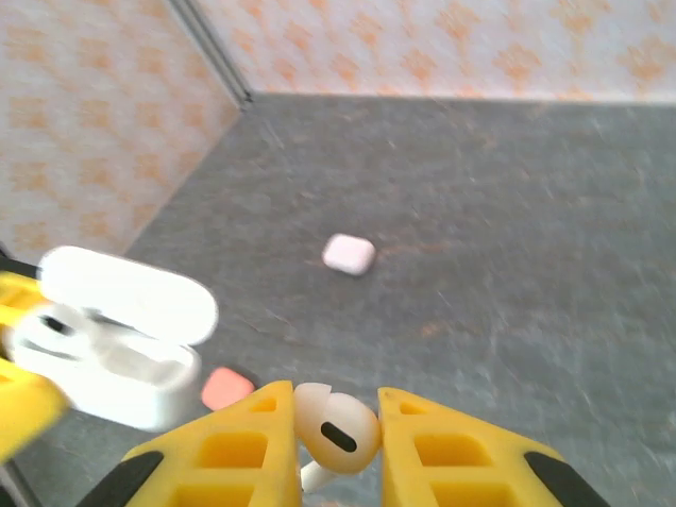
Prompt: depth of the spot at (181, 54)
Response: 78.9 cm from the camera.

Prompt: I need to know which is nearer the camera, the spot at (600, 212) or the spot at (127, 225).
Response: Looks like the spot at (600, 212).

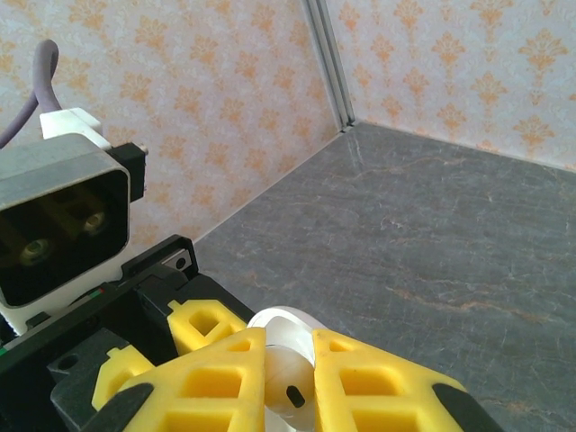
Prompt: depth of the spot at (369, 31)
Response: 68.6 cm from the camera.

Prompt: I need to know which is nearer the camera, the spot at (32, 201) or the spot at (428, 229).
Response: Looks like the spot at (32, 201).

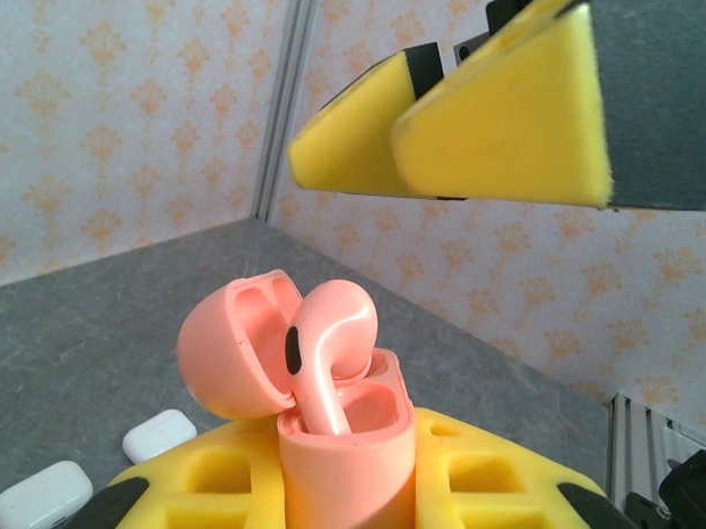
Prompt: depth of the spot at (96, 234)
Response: 64.6 cm from the camera.

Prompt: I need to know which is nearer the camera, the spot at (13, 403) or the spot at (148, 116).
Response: Looks like the spot at (13, 403).

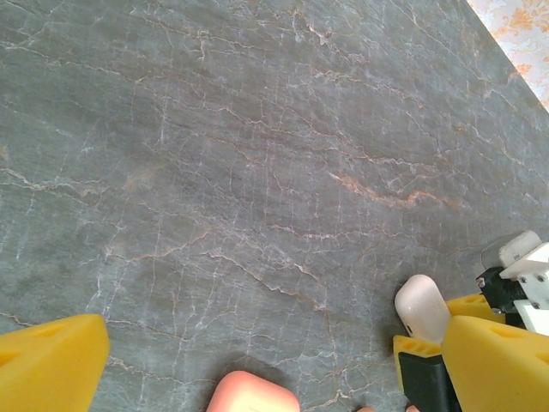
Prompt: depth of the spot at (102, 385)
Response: 18.0 cm from the camera.

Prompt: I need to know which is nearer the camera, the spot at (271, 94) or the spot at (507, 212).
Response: Looks like the spot at (271, 94).

